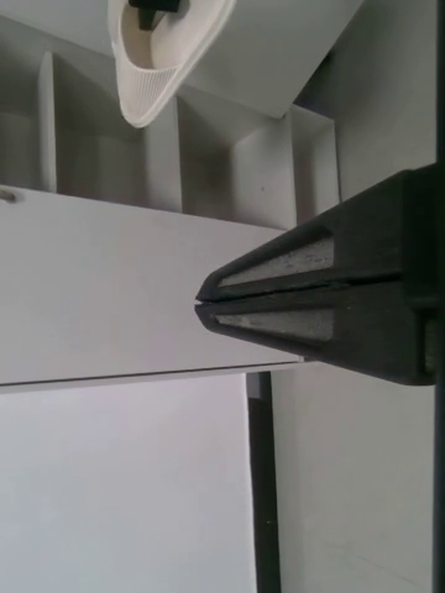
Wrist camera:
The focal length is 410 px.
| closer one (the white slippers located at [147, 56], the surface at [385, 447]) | white slippers located at [147, 56] |
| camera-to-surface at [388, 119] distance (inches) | 32.4 |
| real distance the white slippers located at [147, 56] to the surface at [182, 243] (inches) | 10.6 |
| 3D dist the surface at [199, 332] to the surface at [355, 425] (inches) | 16.6 |
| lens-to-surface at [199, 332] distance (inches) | 25.0 |
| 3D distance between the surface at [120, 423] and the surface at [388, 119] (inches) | 32.2 |
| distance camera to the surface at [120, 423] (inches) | 32.1 |
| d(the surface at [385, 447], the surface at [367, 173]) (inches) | 21.9 |
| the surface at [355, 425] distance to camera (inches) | 32.1 |
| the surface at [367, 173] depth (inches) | 33.4 |
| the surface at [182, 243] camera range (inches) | 25.6 |
